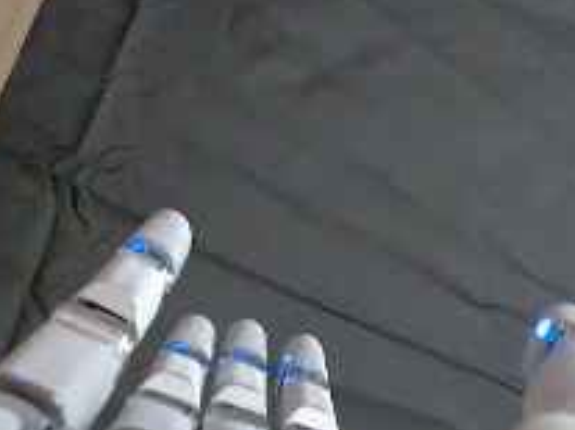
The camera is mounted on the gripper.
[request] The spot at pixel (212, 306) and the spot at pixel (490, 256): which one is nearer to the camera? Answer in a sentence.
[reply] In this photo, of the spot at pixel (212, 306) and the spot at pixel (490, 256), the one closer to the camera is the spot at pixel (212, 306).
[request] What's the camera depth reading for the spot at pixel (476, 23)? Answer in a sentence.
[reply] In camera coordinates, the spot at pixel (476, 23) has a depth of 95.2 centimeters.
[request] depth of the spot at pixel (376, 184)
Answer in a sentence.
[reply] From the lens, the spot at pixel (376, 184) is about 84.9 centimeters away.
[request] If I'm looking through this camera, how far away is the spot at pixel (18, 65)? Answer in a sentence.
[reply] From the lens, the spot at pixel (18, 65) is about 68.8 centimeters away.
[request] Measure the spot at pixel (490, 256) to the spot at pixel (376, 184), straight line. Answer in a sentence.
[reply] distance from the spot at pixel (490, 256) to the spot at pixel (376, 184) is roughly 20.5 centimeters
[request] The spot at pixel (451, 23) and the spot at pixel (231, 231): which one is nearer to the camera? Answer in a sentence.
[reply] The spot at pixel (451, 23) and the spot at pixel (231, 231) differ in depth, and the closer of them is the spot at pixel (231, 231).
